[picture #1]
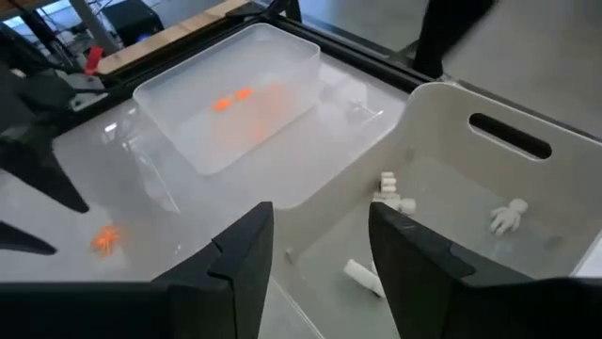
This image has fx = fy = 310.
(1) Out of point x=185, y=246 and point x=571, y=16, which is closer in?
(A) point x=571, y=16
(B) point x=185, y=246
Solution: B
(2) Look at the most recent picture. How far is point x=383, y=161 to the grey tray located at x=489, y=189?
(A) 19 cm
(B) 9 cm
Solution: B
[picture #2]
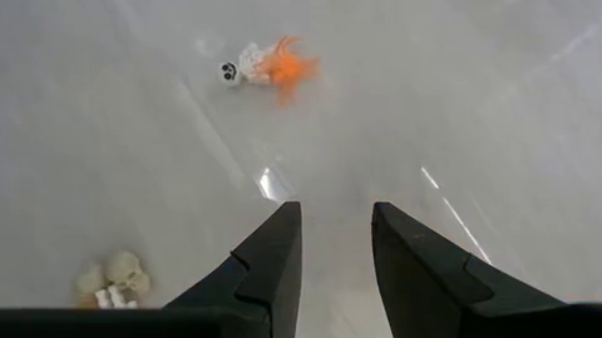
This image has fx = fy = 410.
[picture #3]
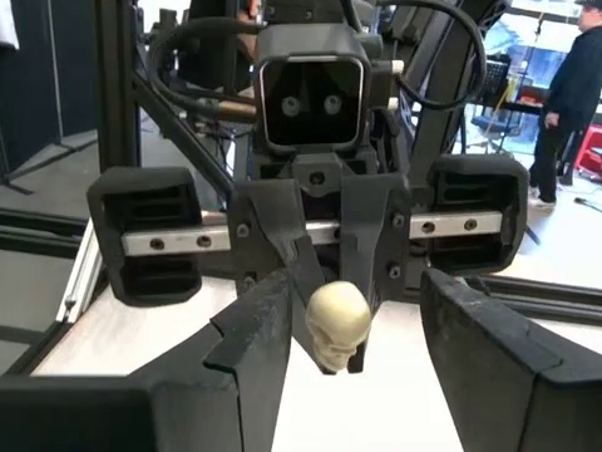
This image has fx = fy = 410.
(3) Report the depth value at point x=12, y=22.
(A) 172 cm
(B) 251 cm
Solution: B
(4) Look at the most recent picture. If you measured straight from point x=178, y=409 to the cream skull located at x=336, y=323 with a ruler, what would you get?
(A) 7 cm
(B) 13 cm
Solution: A
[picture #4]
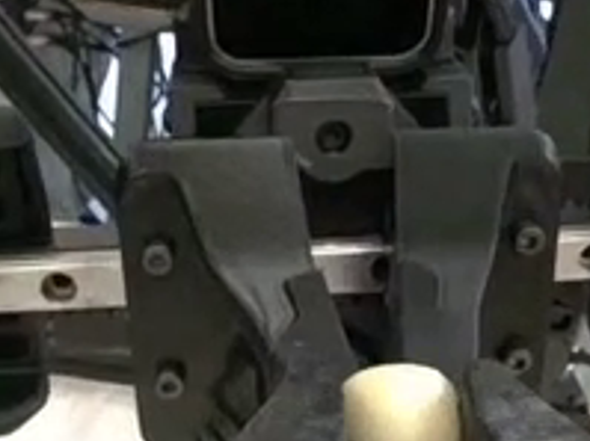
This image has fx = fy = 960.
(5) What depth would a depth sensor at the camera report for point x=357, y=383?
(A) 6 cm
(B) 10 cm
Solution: B
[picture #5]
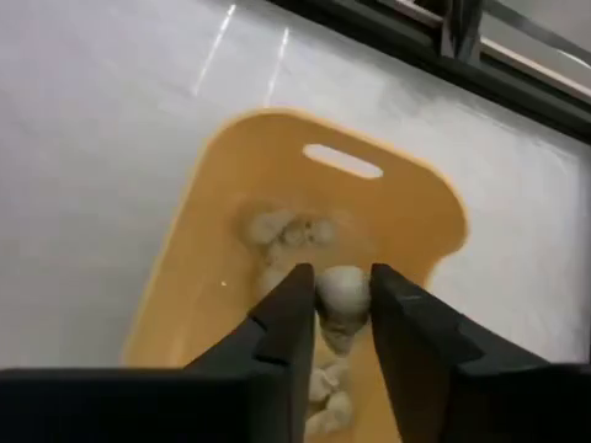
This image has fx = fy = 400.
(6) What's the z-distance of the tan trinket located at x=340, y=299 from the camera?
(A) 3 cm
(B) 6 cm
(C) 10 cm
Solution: C
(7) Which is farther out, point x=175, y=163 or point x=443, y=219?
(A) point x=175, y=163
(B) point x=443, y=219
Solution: A
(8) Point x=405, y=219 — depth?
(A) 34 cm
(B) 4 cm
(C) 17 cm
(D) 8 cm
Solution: C
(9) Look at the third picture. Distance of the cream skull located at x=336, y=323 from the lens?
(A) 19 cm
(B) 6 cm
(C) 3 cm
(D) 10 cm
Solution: D
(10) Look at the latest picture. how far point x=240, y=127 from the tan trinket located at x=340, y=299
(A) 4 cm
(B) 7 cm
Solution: B
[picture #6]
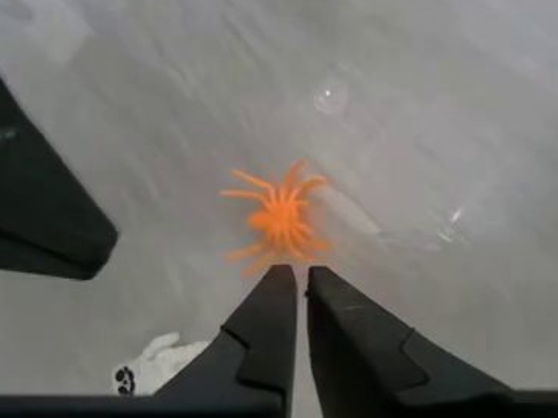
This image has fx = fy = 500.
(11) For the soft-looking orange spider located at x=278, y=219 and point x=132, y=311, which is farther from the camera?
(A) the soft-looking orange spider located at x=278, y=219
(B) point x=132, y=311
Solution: B
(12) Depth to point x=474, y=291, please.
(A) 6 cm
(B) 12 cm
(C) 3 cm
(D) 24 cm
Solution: B
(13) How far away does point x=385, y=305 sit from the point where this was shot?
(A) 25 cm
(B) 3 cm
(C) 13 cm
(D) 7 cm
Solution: C
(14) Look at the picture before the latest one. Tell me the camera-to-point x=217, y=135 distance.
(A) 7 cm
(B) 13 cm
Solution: B
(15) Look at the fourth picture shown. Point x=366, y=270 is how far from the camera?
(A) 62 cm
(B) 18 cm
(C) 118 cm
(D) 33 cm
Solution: B
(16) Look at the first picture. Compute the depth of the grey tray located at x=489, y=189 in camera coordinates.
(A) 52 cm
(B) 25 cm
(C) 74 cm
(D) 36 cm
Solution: B
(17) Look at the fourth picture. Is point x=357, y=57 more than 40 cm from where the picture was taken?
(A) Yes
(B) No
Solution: B
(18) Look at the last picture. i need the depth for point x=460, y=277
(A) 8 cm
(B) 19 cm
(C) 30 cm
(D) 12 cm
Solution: D
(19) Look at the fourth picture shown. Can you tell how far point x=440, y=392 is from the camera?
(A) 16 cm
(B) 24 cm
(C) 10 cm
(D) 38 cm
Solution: C
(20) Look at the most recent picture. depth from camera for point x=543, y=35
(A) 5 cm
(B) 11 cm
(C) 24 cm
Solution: B
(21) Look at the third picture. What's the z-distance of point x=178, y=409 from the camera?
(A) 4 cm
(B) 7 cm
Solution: A
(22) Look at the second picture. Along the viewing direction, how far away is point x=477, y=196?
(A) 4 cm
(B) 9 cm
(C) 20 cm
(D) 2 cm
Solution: C
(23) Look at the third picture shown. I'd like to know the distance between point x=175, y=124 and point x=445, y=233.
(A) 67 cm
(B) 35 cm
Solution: B
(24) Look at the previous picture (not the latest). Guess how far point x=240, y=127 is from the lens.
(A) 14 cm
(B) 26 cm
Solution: A
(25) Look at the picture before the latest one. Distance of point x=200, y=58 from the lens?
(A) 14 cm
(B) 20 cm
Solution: B
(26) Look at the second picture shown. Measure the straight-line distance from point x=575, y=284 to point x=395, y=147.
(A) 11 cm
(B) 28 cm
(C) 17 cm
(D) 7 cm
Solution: A
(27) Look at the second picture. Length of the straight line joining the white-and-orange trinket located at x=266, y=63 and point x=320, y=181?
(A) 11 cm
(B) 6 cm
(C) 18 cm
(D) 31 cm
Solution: B
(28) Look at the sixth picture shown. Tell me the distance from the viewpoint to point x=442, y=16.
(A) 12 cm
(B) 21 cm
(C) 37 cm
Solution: A
